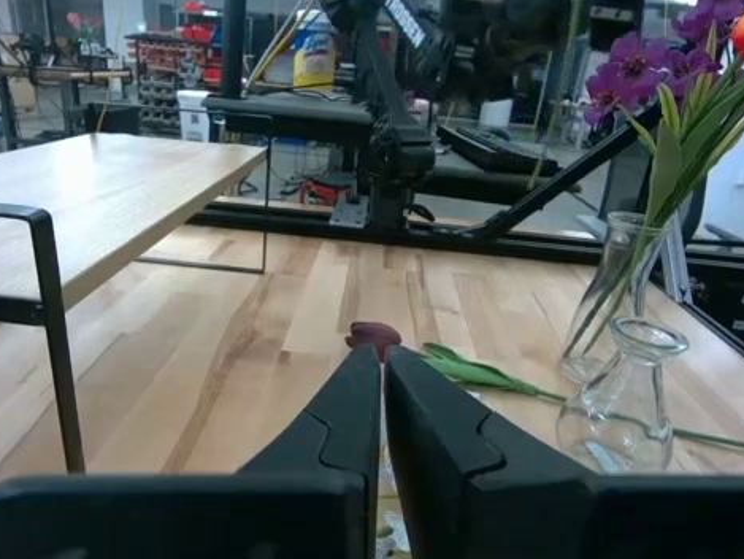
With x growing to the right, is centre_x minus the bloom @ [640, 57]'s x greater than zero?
No
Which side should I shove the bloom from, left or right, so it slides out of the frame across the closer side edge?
Left
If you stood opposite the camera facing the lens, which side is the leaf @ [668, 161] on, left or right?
Left
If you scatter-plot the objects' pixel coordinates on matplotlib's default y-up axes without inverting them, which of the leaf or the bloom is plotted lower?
The bloom
